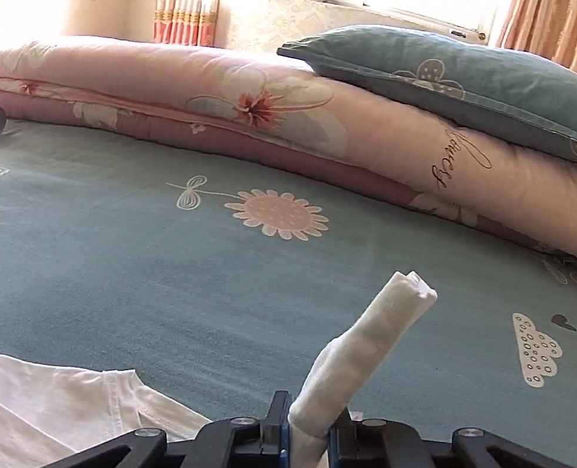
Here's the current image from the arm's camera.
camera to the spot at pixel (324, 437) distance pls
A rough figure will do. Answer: Estimated at 10cm.
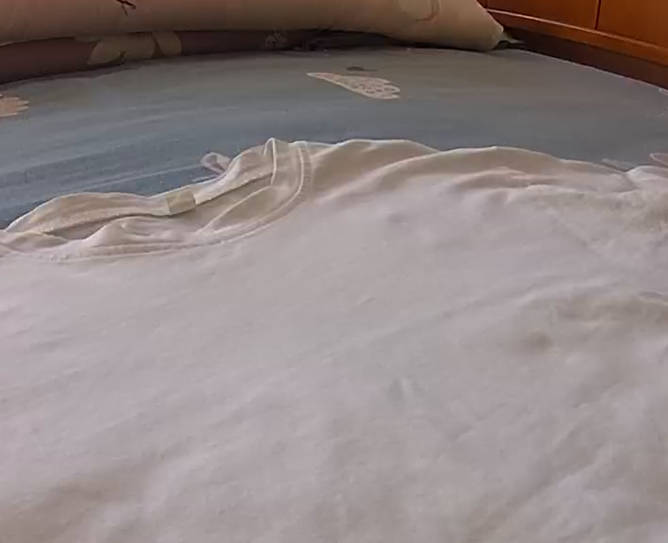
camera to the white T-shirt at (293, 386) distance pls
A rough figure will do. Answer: Estimated at 22cm.
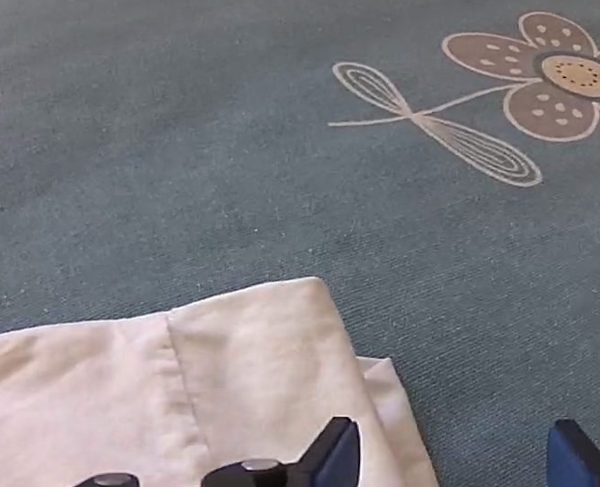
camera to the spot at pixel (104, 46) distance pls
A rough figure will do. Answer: Estimated at 37cm.
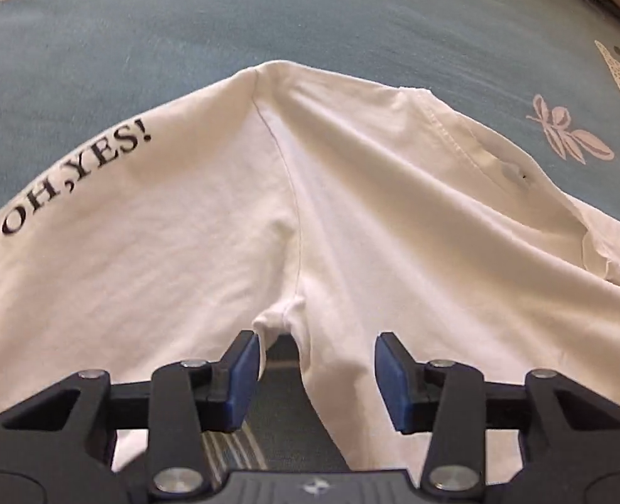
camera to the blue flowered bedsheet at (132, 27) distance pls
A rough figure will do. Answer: Estimated at 28cm.
